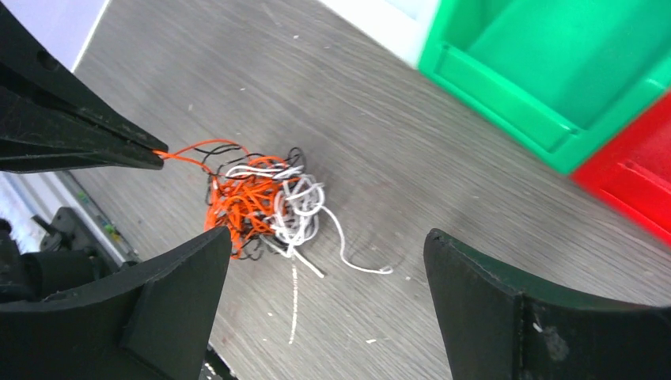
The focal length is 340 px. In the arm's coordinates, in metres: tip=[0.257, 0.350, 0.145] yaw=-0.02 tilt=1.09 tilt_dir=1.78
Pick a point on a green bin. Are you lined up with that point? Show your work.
Green bin: at (555, 63)
Where the gripper would land if lowered vertically: (392, 243)
Error right in the image ≈ 0.121 m
Error up in the image ≈ 0.121 m
Image right, in the arm's axes = (cos(yaw), sin(yaw)) = (cos(-0.02), sin(-0.02)) = (1.000, -0.020)
Image up, in the arm's axes = (-sin(yaw), cos(yaw)) = (0.020, 1.000)
Move = error right × image right + error up × image up = 0.121 × (1.000, -0.020) + 0.121 × (0.020, 1.000) = (0.123, 0.119) m
New position = tip + move = (0.257, 0.350) + (0.123, 0.119) = (0.380, 0.469) m
Length of the move = √(0.123² + 0.119²) = 0.171 m
Lined up (within 0.02 m)? 0.171 ≥ 0.02, so no
